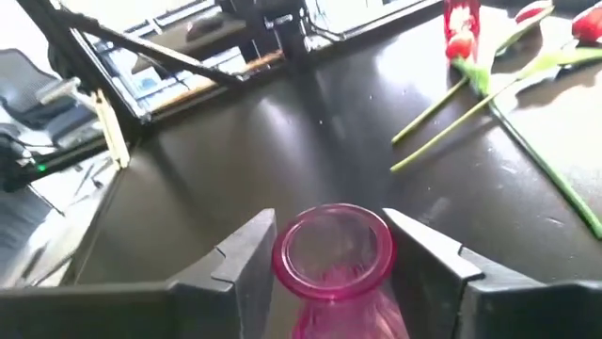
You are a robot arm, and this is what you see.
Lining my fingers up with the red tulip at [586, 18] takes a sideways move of 30.4 cm to the right.
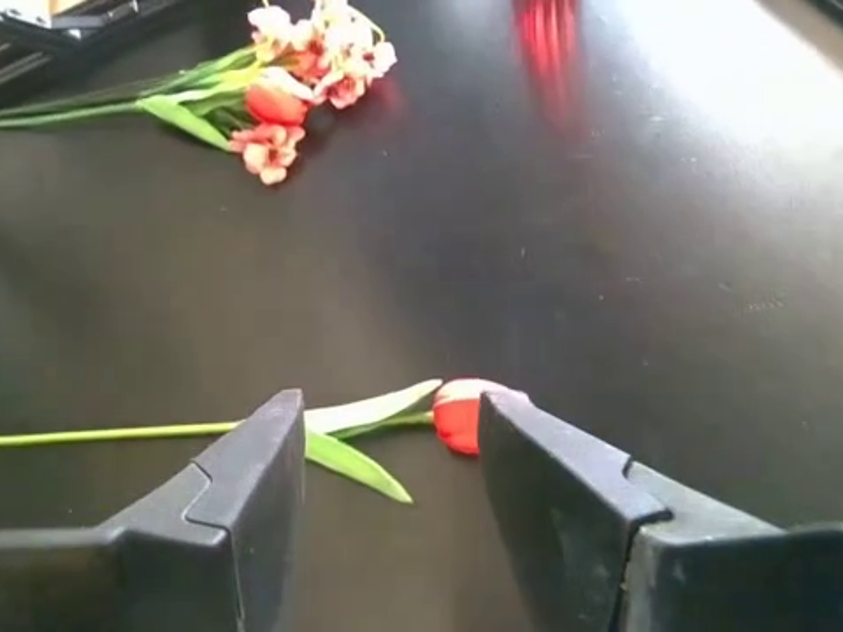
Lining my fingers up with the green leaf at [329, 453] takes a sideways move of 2.1 cm to the left.
